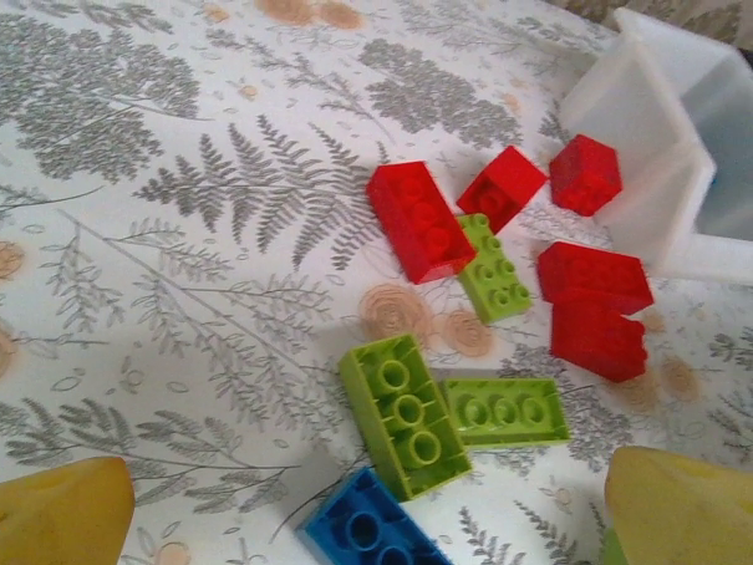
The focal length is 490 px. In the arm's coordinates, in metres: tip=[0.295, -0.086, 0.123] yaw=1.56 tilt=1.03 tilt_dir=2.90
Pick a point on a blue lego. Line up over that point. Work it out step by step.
Blue lego: pixel (361, 534)
Going straight down, the gripper lands at: (265, 531)
Error right in the image ≈ 0.033 m
Error up in the image ≈ -0.002 m
Image right, in the arm's axes = (cos(yaw), sin(yaw)) = (cos(1.56), sin(1.56)) = (0.011, 1.000)
Image up, in the arm's axes = (-sin(yaw), cos(yaw)) = (-1.000, 0.011)
Move = error right × image right + error up × image up = 0.033 × (0.011, 1.000) + (-0.002) × (-1.000, 0.011) = (0.002, 0.033) m
Goal = tip + move = (0.295, -0.086) + (0.002, 0.033) = (0.297, -0.053) m
Length of the move = √(0.002² + 0.033²) = 0.033 m
Lined up to begin with (within 0.02 m)? 0.033 ≥ 0.02, so no
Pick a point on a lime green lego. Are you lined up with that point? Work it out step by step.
Lime green lego: pixel (413, 444)
Going straight down, the gripper lands at: (265, 531)
Error right in the image ≈ 0.057 m
Error up in the image ≈ 0.034 m
Image right, in the arm's axes = (cos(yaw), sin(yaw)) = (cos(1.56), sin(1.56)) = (0.011, 1.000)
Image up, in the arm's axes = (-sin(yaw), cos(yaw)) = (-1.000, 0.011)
Move = error right × image right + error up × image up = 0.057 × (0.011, 1.000) + 0.034 × (-1.000, 0.011) = (-0.033, 0.057) m
Goal = tip + move = (0.295, -0.086) + (-0.033, 0.057) = (0.262, -0.029) m
Length of the move = √((-0.033)² + 0.057²) = 0.066 m
Lined up (within 0.02 m)? 0.066 ≥ 0.02, so no
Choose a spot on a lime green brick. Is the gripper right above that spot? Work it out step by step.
Lime green brick: pixel (502, 411)
Going straight down, the gripper lands at: (265, 531)
Error right in the image ≈ 0.106 m
Error up in the image ≈ 0.054 m
Image right, in the arm's axes = (cos(yaw), sin(yaw)) = (cos(1.56), sin(1.56)) = (0.011, 1.000)
Image up, in the arm's axes = (-sin(yaw), cos(yaw)) = (-1.000, 0.011)
Move = error right × image right + error up × image up = 0.106 × (0.011, 1.000) + 0.054 × (-1.000, 0.011) = (-0.053, 0.107) m
Goal = tip + move = (0.295, -0.086) + (-0.053, 0.107) = (0.242, 0.021) m
Length of the move = √((-0.053)² + 0.107²) = 0.119 m
Lined up (within 0.02 m)? 0.119 ≥ 0.02, so no
